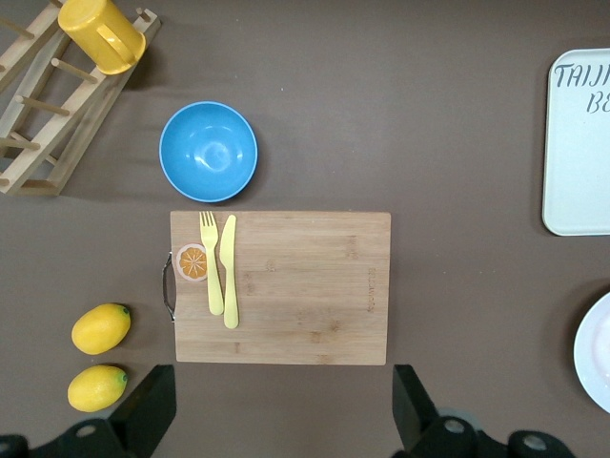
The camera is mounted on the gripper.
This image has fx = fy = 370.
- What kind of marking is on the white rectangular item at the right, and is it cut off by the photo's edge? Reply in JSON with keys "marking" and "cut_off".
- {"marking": "dark printed lettering", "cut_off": true}
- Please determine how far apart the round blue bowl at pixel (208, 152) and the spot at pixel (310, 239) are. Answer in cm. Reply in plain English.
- The vector from the round blue bowl at pixel (208, 152) to the spot at pixel (310, 239) has a length of 19.6 centimetres.
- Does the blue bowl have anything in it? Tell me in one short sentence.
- No, the blue bowl is empty.
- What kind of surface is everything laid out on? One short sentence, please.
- Everything is on a plain grey-brown surface.
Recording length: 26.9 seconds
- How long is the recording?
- 26.9 seconds
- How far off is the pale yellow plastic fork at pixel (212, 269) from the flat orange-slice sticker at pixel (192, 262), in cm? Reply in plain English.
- The vector from the flat orange-slice sticker at pixel (192, 262) to the pale yellow plastic fork at pixel (212, 269) has a length of 3.3 centimetres.
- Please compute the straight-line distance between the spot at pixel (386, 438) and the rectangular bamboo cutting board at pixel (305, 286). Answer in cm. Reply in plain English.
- The 3D distance between the spot at pixel (386, 438) and the rectangular bamboo cutting board at pixel (305, 286) comes to 28.9 centimetres.
